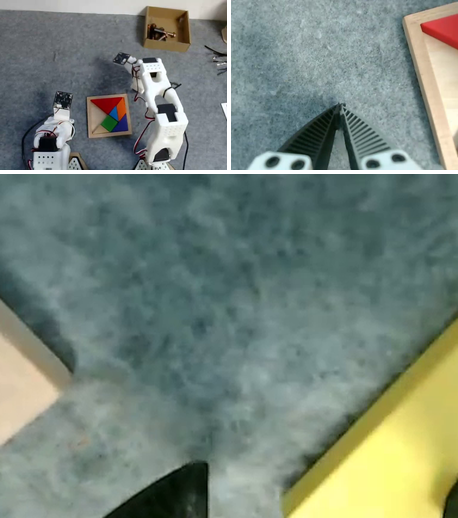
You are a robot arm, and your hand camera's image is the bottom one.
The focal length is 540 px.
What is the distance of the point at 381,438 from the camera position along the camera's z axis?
0.112 metres

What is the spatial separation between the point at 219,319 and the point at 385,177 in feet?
0.137

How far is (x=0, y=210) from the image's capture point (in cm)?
10.5

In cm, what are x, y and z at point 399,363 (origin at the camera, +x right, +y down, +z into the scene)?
(3.6, 0.4, 11.4)

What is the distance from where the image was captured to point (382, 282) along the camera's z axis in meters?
0.109

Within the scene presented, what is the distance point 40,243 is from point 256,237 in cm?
4.2

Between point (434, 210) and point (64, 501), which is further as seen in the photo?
point (64, 501)

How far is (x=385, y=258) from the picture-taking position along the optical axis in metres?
0.107

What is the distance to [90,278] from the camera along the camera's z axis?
0.359 ft

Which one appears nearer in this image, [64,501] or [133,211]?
[133,211]

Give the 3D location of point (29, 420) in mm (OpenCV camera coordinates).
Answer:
(-41, 15, 111)

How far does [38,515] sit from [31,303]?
0.052 m

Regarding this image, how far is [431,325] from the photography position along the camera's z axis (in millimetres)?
111

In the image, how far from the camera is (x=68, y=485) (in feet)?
0.412

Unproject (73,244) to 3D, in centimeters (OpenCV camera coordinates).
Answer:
(-3.0, -2.0, 10.7)

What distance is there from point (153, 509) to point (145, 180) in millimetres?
62

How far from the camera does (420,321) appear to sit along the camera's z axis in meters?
0.111

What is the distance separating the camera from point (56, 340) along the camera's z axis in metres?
0.114
